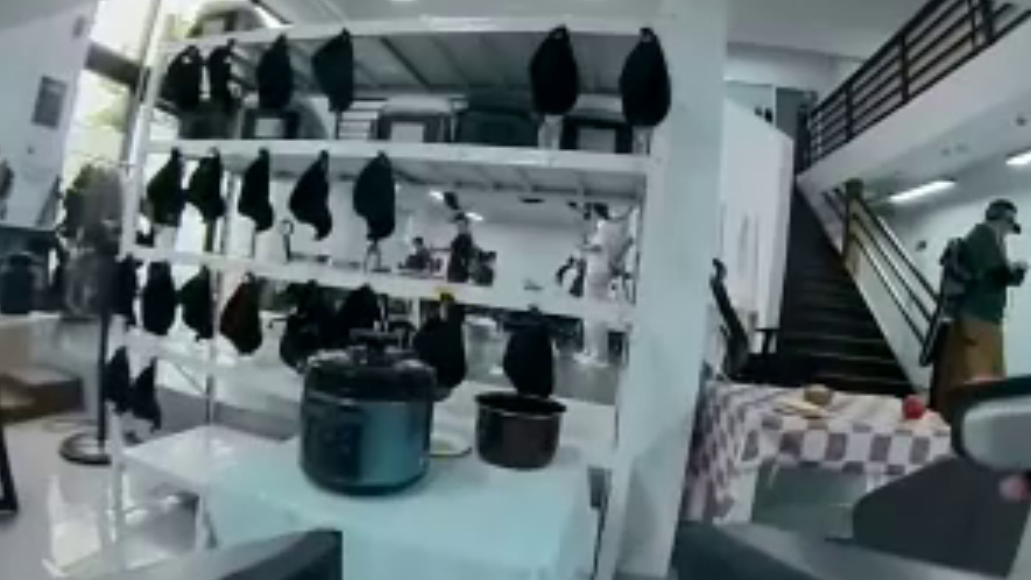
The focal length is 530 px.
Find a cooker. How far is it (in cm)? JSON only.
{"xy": [368, 424], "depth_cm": 86.7}
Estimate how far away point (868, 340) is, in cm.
401.2
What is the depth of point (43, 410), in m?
2.432
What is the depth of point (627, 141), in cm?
164.3
